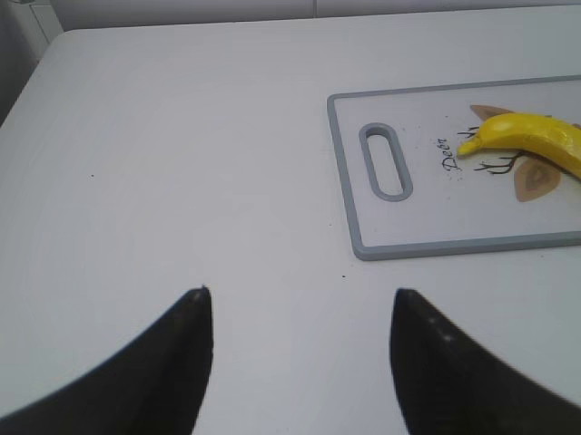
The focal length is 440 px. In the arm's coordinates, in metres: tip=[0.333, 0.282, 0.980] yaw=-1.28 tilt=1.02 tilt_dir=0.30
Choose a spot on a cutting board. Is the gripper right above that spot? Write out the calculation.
Cutting board: pixel (363, 231)
Spot straight below the gripper: below the image
Gap right in the image ≈ 0.057 m
Gap up in the image ≈ 0.183 m
Image right, in the arm's axes = (cos(yaw), sin(yaw)) = (cos(-1.28), sin(-1.28)) = (0.287, -0.958)
Image up, in the arm's axes = (-sin(yaw), cos(yaw)) = (0.958, 0.287)
Move = gap right · image right + gap up · image up = 0.057 · (0.287, -0.958) + 0.183 · (0.958, 0.287) = (0.192, -0.002) m
New position = tip + move = (0.333, 0.282) + (0.192, -0.002) = (0.525, 0.280) m
Distance to move = √(0.192² + (-0.002)²) = 0.192 m
Lined up (within 0.02 m)? 0.192 ≥ 0.02, so no
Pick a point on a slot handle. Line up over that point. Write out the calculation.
Slot handle: pixel (386, 162)
Spot straight below the gripper: below the image
Gap right in the image ≈ 0.089 m
Gap up in the image ≈ 0.272 m
Image right, in the arm's axes = (cos(yaw), sin(yaw)) = (cos(-1.28), sin(-1.28)) = (0.287, -0.958)
Image up, in the arm's axes = (-sin(yaw), cos(yaw)) = (0.958, 0.287)
Move = gap right · image right + gap up · image up = 0.089 · (0.287, -0.958) + 0.272 · (0.958, 0.287) = (0.286, -0.007) m
New position = tip + move = (0.333, 0.282) + (0.286, -0.007) = (0.619, 0.275) m
Distance to move = √(0.286² + (-0.007)²) = 0.286 m
Lined up before the move (within 0.02 m)? 0.286 ≥ 0.02, so no
